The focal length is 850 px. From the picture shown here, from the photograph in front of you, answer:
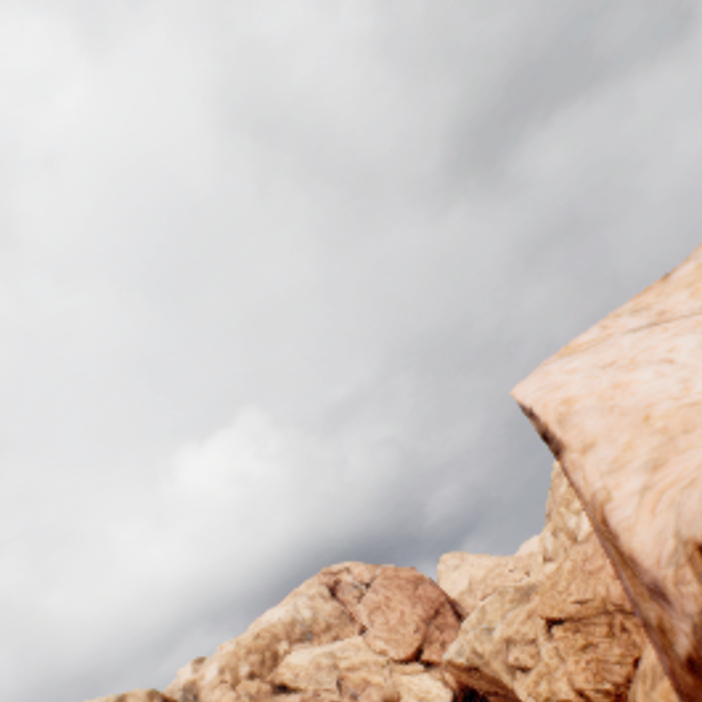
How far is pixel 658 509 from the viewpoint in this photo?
383 inches

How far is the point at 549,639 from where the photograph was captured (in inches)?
2626

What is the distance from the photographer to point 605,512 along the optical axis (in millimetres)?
10585

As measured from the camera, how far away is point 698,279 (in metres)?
16.4

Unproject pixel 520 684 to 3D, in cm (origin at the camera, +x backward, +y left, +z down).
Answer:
(-6800, -1462, 2861)

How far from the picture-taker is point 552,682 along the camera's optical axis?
65.2 meters

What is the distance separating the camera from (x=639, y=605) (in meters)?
10.6

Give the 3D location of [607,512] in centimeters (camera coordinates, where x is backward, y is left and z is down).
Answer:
(-1054, -334, 213)

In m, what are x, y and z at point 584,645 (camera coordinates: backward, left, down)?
(-63.33, -18.62, 23.45)

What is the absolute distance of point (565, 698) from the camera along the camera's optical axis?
208 ft

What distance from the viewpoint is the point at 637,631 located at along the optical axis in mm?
62048

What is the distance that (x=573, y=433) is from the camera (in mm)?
11851
